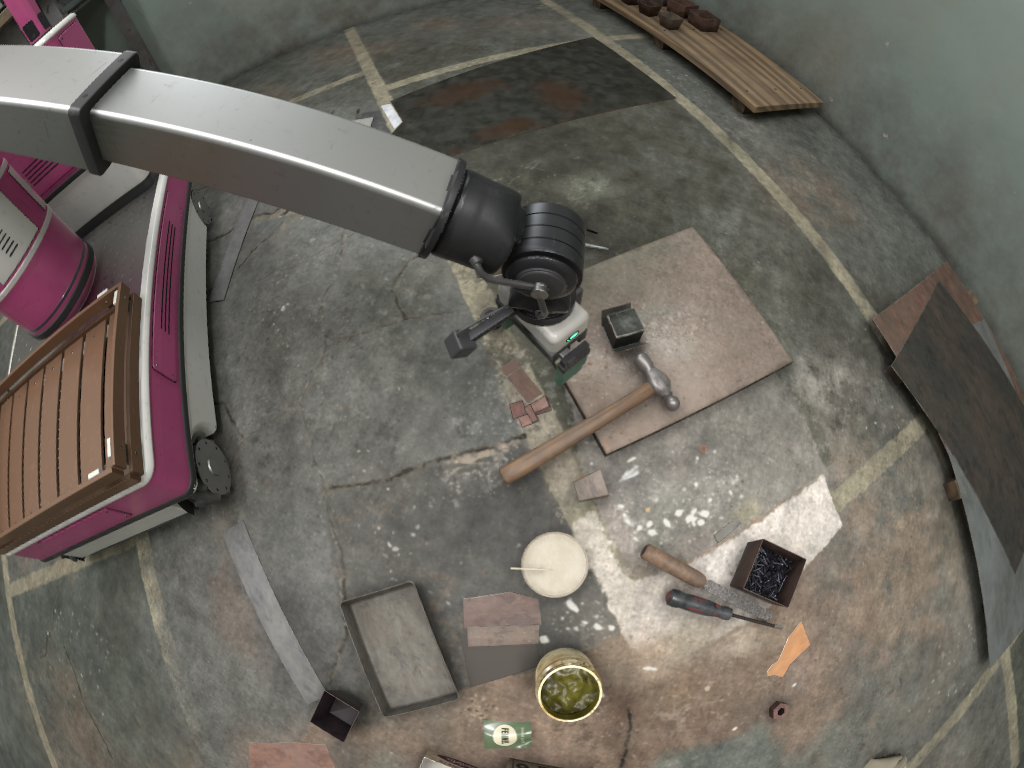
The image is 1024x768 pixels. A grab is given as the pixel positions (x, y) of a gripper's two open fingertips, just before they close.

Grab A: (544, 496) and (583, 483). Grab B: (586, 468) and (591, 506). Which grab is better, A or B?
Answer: B

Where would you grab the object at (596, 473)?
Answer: [[568, 494], [607, 482]]

